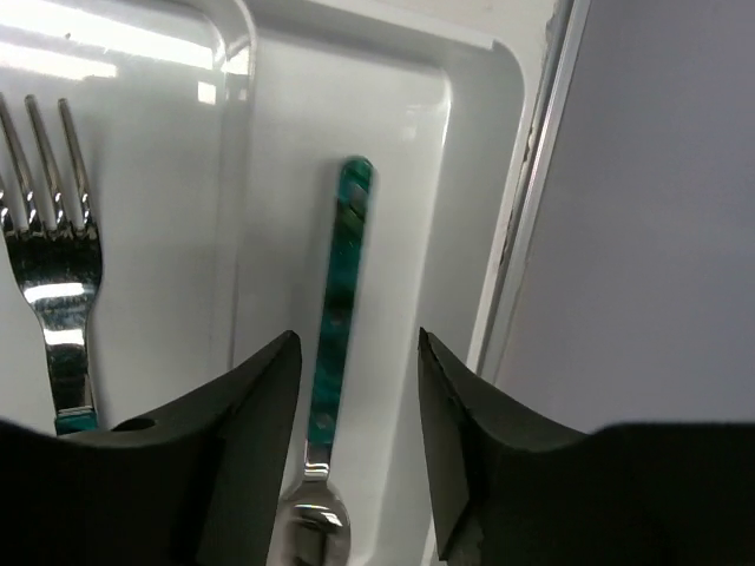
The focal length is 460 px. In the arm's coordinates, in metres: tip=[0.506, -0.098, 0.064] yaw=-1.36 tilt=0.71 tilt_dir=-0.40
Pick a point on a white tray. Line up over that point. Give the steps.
White tray: pixel (422, 97)
Going straight down, the gripper lands at: (312, 297)
Offset right in the image ≈ 0.048 m
Offset up in the image ≈ 0.078 m
Image right, in the arm's axes = (cos(yaw), sin(yaw)) = (cos(-1.36), sin(-1.36)) = (0.209, -0.978)
Image up, in the arm's axes = (-sin(yaw), cos(yaw)) = (0.978, 0.209)
Move = offset right × image right + offset up × image up = 0.048 × (0.209, -0.978) + 0.078 × (0.978, 0.209) = (0.086, -0.031) m
New position = tip + move = (0.506, -0.098) + (0.086, -0.031) = (0.592, -0.129) m
Length of the move = √(0.086² + (-0.031)²) = 0.091 m
Lined up before the move (within 0.02 m)? 0.091 ≥ 0.02, so no
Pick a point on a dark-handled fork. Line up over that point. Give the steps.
Dark-handled fork: pixel (56, 256)
Going straight down, the gripper lands at: (312, 297)
Offset right in the image ≈ -0.083 m
Offset up in the image ≈ 0.028 m
Image right, in the arm's axes = (cos(yaw), sin(yaw)) = (cos(-1.36), sin(-1.36)) = (0.209, -0.978)
Image up, in the arm's axes = (-sin(yaw), cos(yaw)) = (0.978, 0.209)
Move = offset right × image right + offset up × image up = -0.083 × (0.209, -0.978) + 0.028 × (0.978, 0.209) = (0.010, 0.087) m
New position = tip + move = (0.506, -0.098) + (0.010, 0.087) = (0.516, -0.011) m
Length of the move = √(0.010² + 0.087²) = 0.088 m
Lined up before the move (within 0.02 m)? 0.088 ≥ 0.02, so no
